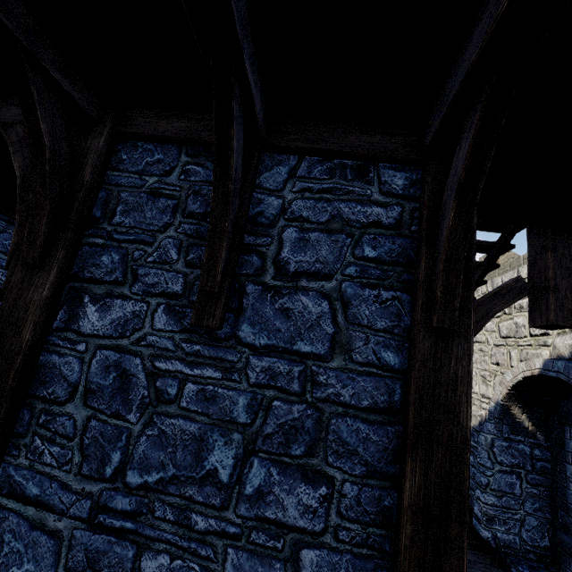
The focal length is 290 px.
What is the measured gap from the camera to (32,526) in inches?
72.9

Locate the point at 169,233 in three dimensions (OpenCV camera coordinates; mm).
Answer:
(-929, -416, 2277)

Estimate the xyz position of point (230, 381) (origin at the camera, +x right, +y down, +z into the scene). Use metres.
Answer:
(-0.38, 0.65, 1.96)

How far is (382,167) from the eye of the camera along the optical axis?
2.25 metres

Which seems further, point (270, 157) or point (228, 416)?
point (270, 157)

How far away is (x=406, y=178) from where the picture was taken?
221 centimetres

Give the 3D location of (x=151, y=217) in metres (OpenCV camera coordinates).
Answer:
(-1.09, -0.56, 2.33)

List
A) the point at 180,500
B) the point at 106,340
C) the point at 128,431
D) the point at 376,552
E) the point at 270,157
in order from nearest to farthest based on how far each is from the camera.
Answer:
the point at 376,552 < the point at 180,500 < the point at 128,431 < the point at 106,340 < the point at 270,157

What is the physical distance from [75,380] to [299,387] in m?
1.61

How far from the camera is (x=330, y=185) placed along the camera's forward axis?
2252 millimetres

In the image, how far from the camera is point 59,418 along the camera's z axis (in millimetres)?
2004

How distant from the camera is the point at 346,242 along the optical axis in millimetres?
2125

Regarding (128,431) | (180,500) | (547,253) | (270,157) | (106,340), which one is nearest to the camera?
(180,500)

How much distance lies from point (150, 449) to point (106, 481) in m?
0.34

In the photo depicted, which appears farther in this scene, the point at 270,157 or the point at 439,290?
the point at 270,157

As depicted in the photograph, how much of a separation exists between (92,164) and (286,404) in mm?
2421

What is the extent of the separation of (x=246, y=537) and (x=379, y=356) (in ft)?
4.51

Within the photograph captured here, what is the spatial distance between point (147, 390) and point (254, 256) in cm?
121

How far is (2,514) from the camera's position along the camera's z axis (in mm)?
1887

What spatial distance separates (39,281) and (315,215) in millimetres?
2122

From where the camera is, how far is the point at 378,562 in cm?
164

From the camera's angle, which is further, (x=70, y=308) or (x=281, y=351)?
(x=70, y=308)

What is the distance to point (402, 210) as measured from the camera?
84.5 inches
